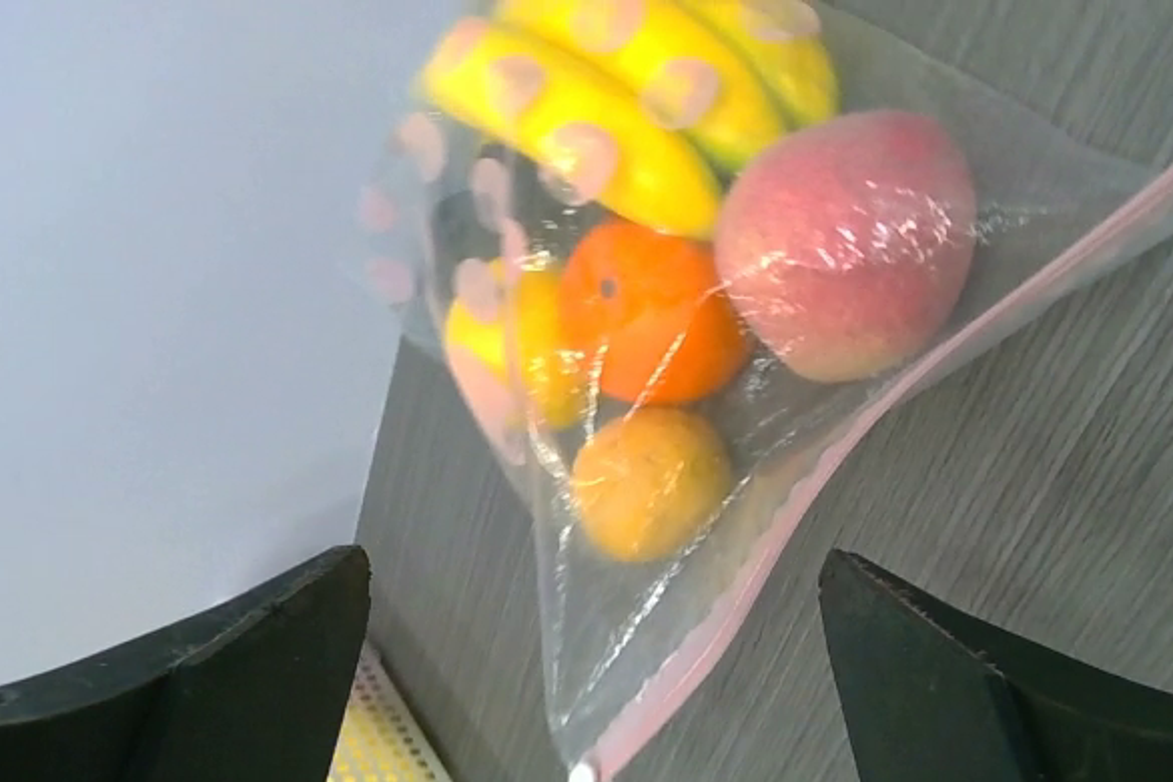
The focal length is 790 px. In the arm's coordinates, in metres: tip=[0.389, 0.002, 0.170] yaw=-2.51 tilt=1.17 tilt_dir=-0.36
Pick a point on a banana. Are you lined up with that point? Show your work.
Banana: pixel (506, 81)
Where the gripper would land, going straight down: (984, 540)
Gap right in the image ≈ -0.106 m
Gap up in the image ≈ 0.152 m
Image right, in the arm's axes = (cos(yaw), sin(yaw)) = (cos(-2.51), sin(-2.51)) = (-0.807, -0.590)
Image up, in the arm's axes = (-sin(yaw), cos(yaw)) = (0.590, -0.807)
Move = gap right × image right + gap up × image up = -0.106 × (-0.807, -0.590) + 0.152 × (0.590, -0.807) = (0.175, -0.060) m
Goal = tip + move = (0.389, 0.002) + (0.175, -0.060) = (0.564, -0.058) m
Distance to move = √(0.175² + (-0.060)²) = 0.185 m
Lined up (within 0.02 m)? 0.185 ≥ 0.02, so no
